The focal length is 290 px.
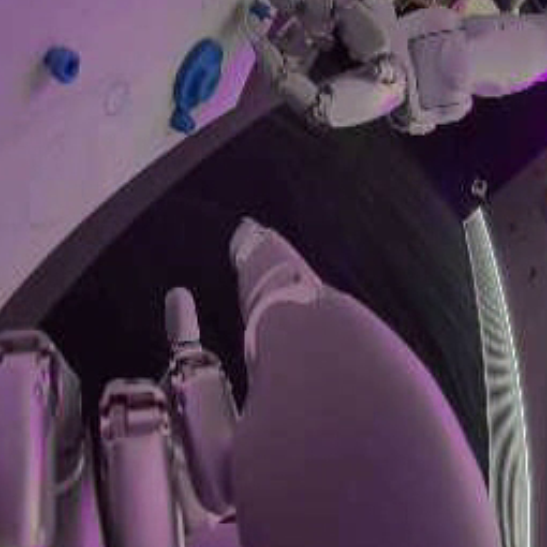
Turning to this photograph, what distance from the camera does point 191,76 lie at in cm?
24.0

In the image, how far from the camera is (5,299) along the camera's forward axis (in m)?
0.160

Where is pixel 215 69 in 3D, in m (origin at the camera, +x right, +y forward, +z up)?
(-0.053, 0.260, 0.161)

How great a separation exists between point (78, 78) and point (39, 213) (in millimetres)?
80

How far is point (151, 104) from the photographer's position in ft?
0.745

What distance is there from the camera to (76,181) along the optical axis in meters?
0.188

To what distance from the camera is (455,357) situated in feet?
5.097

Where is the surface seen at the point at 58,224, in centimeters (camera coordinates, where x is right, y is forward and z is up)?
(-16.6, 19.1, 3.9)

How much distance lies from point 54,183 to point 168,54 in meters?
0.117

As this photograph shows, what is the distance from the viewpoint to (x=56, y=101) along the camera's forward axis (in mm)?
131

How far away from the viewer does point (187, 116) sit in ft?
0.899

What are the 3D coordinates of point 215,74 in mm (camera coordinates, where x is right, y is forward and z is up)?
(-54, 264, 159)

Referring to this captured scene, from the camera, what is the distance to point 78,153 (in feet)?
0.572

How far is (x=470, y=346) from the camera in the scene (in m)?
1.743

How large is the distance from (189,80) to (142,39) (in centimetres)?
7.5

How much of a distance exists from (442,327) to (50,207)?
71.64 inches
